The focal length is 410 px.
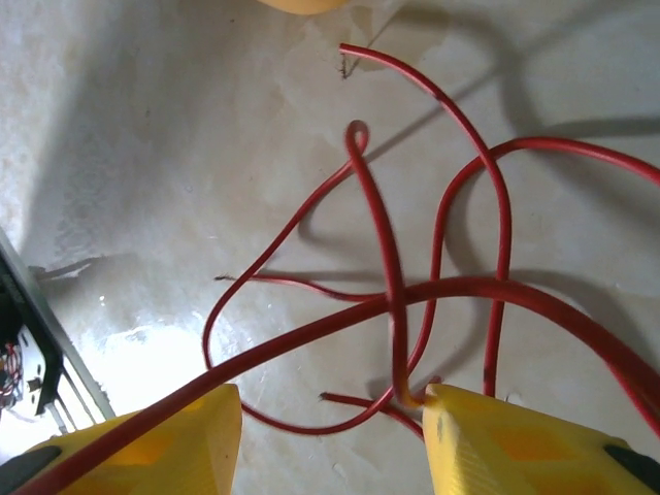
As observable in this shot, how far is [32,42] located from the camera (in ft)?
1.042

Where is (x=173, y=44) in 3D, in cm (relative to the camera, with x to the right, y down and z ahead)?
(-8.3, -10.9, 21.2)

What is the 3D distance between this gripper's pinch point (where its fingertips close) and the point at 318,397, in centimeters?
8.2

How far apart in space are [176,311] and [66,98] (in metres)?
0.189

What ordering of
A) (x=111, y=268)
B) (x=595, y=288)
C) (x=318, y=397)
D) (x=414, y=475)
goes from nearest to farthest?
1. (x=595, y=288)
2. (x=414, y=475)
3. (x=318, y=397)
4. (x=111, y=268)

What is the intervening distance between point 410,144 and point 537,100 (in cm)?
4.0

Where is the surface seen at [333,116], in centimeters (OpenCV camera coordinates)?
(0.1, -5.3, 15.7)

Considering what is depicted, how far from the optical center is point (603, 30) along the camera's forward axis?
10.5 cm

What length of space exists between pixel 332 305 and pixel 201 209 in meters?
0.091

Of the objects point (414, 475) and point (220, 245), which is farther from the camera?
point (220, 245)

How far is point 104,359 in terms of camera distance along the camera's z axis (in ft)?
0.929

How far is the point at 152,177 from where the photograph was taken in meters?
0.233

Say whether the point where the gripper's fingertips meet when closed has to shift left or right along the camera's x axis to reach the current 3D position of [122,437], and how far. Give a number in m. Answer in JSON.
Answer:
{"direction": "left", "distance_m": 0.036}

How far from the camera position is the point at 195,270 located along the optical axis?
0.214 m

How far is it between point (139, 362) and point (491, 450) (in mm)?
244

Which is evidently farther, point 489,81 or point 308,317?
point 308,317

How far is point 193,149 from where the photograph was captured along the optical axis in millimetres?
209

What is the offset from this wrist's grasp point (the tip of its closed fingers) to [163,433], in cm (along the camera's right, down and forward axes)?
(-3.0, -0.3, -2.2)

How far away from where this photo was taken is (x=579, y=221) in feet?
0.366

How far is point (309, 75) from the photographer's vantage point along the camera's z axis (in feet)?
0.532

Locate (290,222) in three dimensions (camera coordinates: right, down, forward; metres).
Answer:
(-0.017, -0.013, 0.173)

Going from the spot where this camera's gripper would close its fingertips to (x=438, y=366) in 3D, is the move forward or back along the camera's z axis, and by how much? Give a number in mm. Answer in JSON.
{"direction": "forward", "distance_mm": 45}

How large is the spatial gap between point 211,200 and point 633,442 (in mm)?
186

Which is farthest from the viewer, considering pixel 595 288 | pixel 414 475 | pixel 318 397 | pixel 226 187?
pixel 226 187

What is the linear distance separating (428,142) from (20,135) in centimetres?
37.3

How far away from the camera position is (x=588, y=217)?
11.0 centimetres
